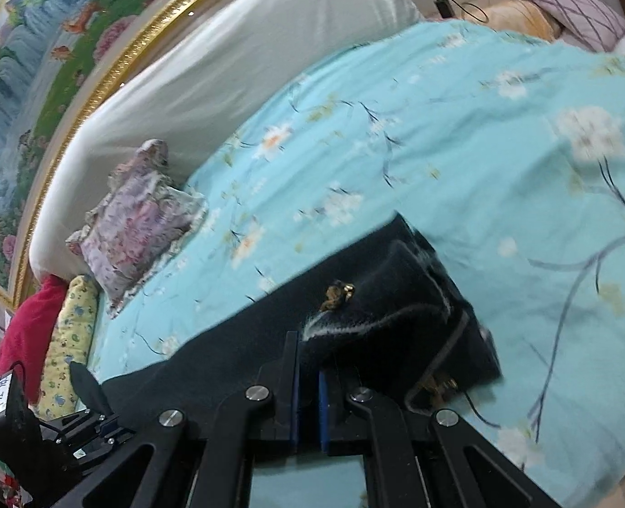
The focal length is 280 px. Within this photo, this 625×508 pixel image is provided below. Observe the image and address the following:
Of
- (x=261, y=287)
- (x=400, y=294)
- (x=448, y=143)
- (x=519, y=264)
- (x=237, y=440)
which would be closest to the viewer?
(x=237, y=440)

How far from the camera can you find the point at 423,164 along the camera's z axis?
0.235 metres

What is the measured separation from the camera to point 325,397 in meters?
0.076

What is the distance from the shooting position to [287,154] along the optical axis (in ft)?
1.415

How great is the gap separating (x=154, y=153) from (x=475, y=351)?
2.246 ft

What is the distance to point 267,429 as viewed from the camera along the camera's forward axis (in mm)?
64

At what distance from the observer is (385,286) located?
3.78 inches

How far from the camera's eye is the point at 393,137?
0.928 feet

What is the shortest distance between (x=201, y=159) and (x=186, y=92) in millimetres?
173

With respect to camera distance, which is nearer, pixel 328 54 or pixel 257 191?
pixel 257 191

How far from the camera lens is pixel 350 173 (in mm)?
298

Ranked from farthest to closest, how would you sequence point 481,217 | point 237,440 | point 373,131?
point 373,131 > point 481,217 > point 237,440

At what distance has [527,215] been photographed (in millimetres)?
138

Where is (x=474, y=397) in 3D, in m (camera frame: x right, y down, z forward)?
(0.084, 0.073, 0.112)

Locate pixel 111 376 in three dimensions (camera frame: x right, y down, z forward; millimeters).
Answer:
(-443, 263, 453)

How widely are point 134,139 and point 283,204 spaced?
47.5 cm

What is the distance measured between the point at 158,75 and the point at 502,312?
0.747 meters

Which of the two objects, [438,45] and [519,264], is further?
[438,45]

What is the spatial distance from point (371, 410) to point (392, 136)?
0.289 meters

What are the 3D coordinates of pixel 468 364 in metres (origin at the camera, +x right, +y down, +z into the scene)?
(0.074, 0.051, 0.110)

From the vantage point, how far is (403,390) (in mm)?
108

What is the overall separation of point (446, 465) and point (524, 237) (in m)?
0.145

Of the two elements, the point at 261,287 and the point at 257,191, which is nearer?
the point at 261,287
